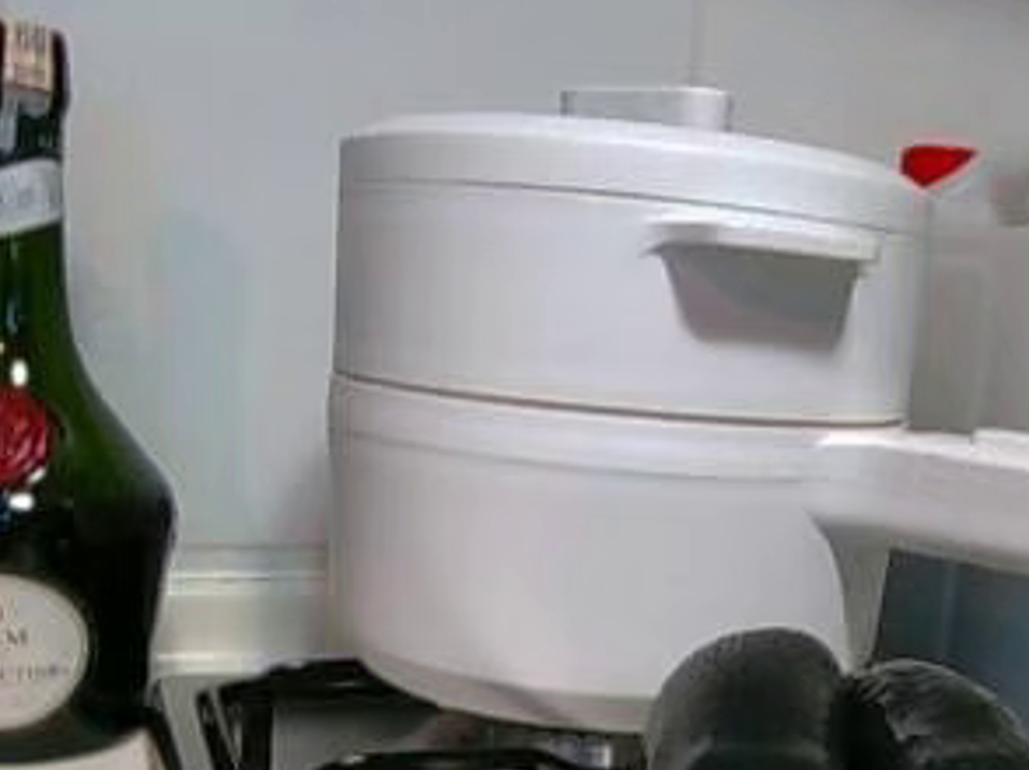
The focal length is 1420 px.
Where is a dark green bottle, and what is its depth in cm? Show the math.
Position in the image: (15, 512)
Opposite edges: (12, 19), (12, 761)
Apparent span = 761 - 19 = 742 px
True span ≈ 23.1 cm
Depth = focal length · true span / apparent span = 1420 · 23.1 / 742 = 44.2 cm
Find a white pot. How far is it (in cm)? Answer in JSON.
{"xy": [617, 425], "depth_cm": 37.6}
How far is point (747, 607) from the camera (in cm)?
39.5
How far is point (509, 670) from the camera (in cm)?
38.5
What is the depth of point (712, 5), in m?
0.625
